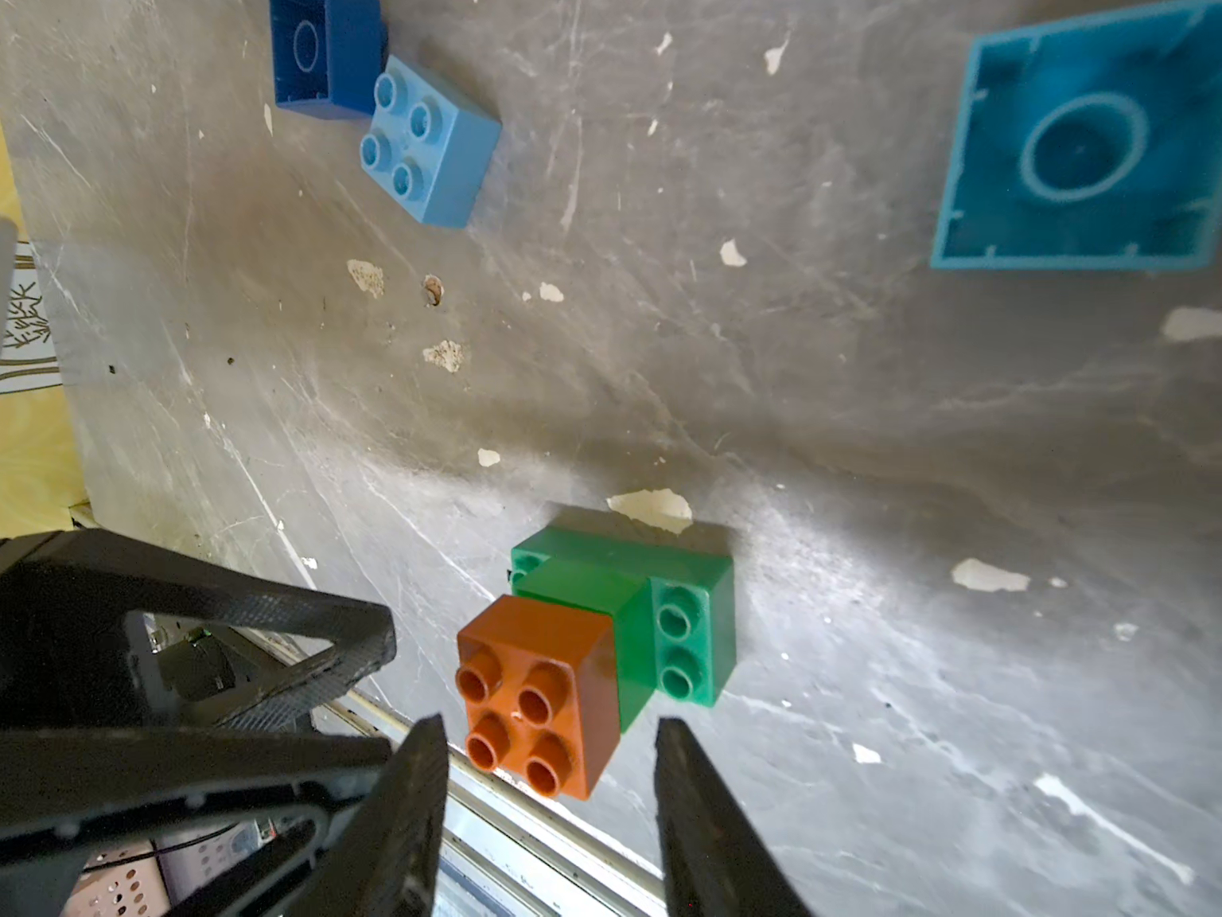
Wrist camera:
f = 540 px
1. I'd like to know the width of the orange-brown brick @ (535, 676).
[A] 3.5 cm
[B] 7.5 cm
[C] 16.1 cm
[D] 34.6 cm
A
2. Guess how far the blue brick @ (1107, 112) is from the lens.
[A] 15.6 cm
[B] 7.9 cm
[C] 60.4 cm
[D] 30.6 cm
B
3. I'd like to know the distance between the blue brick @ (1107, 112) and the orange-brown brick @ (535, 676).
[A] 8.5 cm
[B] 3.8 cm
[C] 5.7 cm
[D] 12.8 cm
D
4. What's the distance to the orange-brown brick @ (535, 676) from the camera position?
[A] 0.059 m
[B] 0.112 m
B
